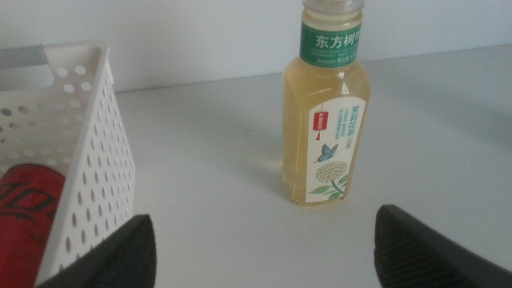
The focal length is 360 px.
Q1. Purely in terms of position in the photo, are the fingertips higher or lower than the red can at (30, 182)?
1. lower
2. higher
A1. 1

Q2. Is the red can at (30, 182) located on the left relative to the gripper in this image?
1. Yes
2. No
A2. 1

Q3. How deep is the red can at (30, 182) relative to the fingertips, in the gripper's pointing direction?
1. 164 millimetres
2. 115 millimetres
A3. 1

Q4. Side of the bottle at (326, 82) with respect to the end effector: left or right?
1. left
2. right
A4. 2

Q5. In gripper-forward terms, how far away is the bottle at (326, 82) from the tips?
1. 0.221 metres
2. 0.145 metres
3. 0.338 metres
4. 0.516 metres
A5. 2

